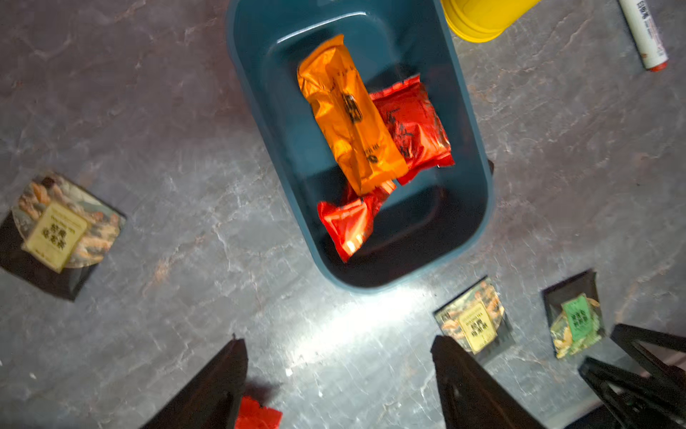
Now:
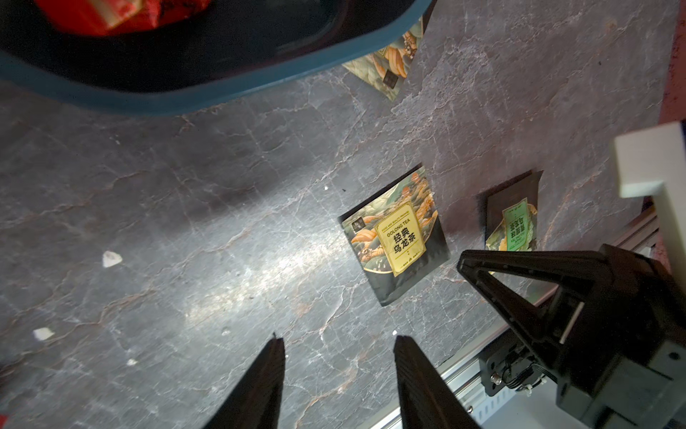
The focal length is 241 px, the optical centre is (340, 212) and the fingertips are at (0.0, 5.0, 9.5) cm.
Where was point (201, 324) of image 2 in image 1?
[355, 376]
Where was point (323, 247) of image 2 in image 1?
[423, 331]
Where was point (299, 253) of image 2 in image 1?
[409, 335]
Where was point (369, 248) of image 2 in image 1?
[454, 333]
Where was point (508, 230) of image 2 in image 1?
[570, 321]
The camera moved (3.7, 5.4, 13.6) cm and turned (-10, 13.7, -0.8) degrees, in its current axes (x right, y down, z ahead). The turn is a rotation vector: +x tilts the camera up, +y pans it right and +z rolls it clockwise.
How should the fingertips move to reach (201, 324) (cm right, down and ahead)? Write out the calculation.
In image 1: (355, 376)
Lens distortion: small
Corrected for the turn = (355, 376) rotated by (10, -13.7, 0.8) degrees = (296, 322)
Shift in x = 296 − 201 = 95 px
Pixels from centre = 296 − 340 = -44 px
Depth = (focal length × move right − pixels from centre × move ahead) ÷ shift = (241 × 3.7 − (-44) × 13.6) ÷ 95 = (891.7 − (-598.4)) ÷ 95 = 1490.1 ÷ 95 = 15.7 cm
Right of the camera ≈ -9.0 cm
Down from the camera ≈ 6.8 cm
Offset = (right, down, depth) − fingertips = (-9.0, 6.8, 15.7) − (0.0, 5.0, 9.5) = (-9.0, 1.8, 6.2) cm
Between the fingers? no
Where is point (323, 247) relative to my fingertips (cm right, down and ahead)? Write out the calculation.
In image 1: (423, 331)
Lens distortion: small
Corrected for the turn = (423, 331) rotated by (10, -13.7, 0.8) degrees = (358, 279)
Shift in x = 358 − 323 = 35 px
Pixels from centre = 358 − 340 = 18 px
Depth = (focal length × move right − pixels from centre × move ahead) ÷ shift = (241 × 3.7 − 18 × 13.6) ÷ 35 = (891.7 − 244.8) ÷ 35 = 646.9 ÷ 35 = 18.5 cm
Right of the camera ≈ -1.3 cm
Down from the camera ≈ 2.5 cm
Offset = (right, down, depth) − fingertips = (-1.3, 2.5, 18.5) − (0.0, 5.0, 9.5) = (-1.3, -2.5, 9.0) cm
Between the fingers? no
